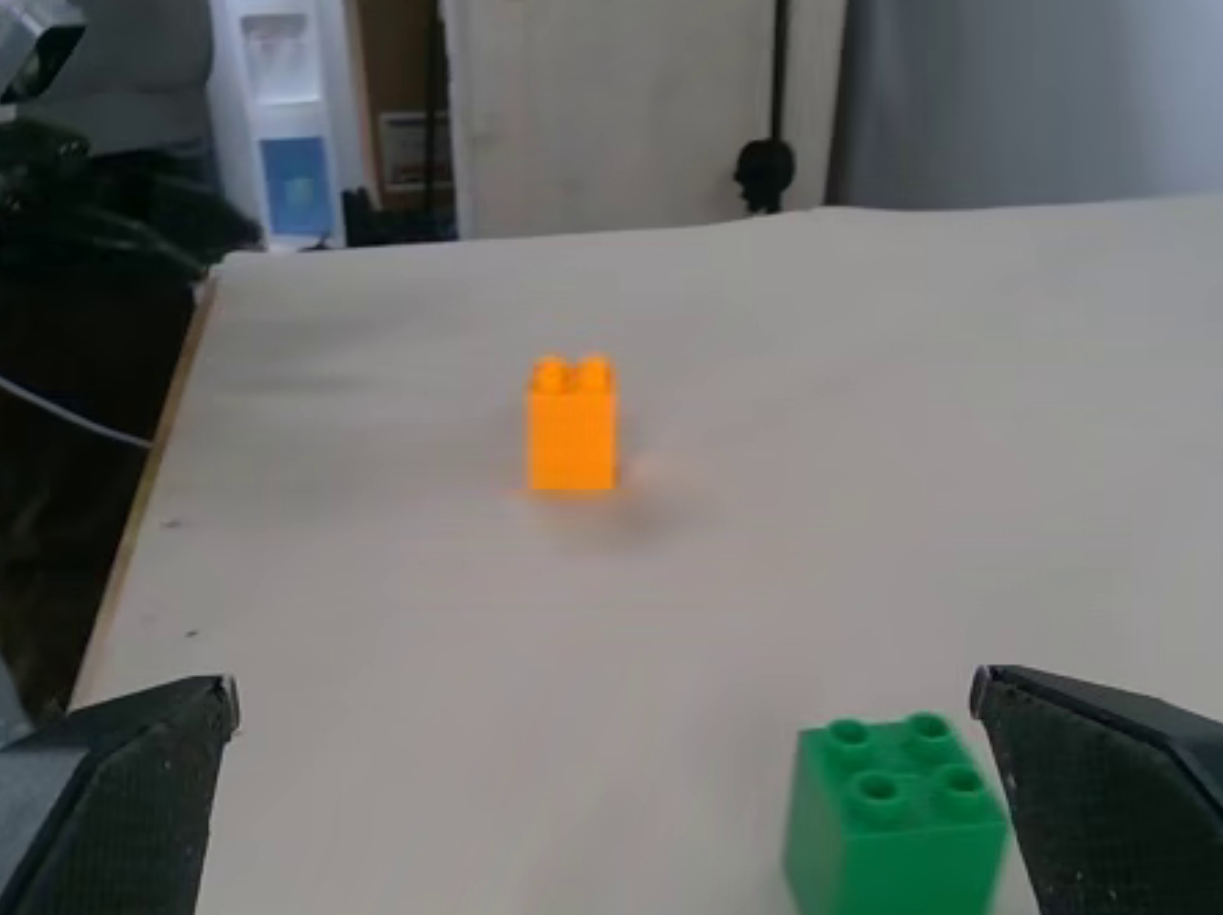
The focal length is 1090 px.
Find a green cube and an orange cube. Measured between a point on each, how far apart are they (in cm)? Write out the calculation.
Green cube: pixel (894, 844), depth ≈ 19.8 cm
Orange cube: pixel (573, 421), depth ≈ 38.0 cm
Difference across the image ≈ 12.4 cm
Depth difference = 38.0 − 19.8 = 18.2 cm
Total distance = √(difference across the image² + depth difference²) = √(12.4² + 18.2²) = 22.0 cm
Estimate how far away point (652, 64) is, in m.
0.988
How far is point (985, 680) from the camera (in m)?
0.103
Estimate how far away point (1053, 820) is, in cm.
9.0
